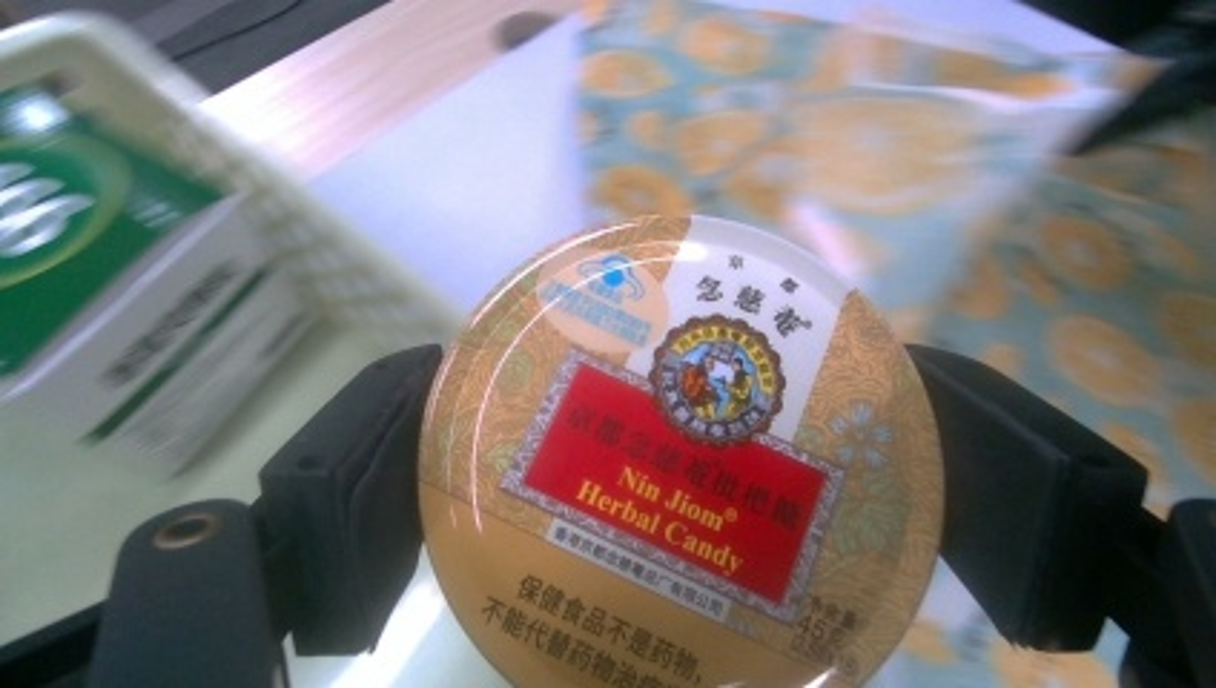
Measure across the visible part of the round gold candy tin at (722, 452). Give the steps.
Actual span ≈ 6.1 cm
Endpoints: (423, 452), (939, 452)
Span in the image = 939 - 423 = 516 px
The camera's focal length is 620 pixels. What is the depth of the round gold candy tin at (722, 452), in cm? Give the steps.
Distance from the camera = focal length · actual span / span in the image = 620 · 6.1 / 516 = 7.3 cm
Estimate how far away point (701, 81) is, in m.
0.344
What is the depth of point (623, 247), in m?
0.076
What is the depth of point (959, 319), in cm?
28.8
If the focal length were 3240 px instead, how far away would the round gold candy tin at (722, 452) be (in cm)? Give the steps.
Distance from the camera = focal length · actual span / span in the image = 3240 · 6.1 / 516 = 38.3 cm
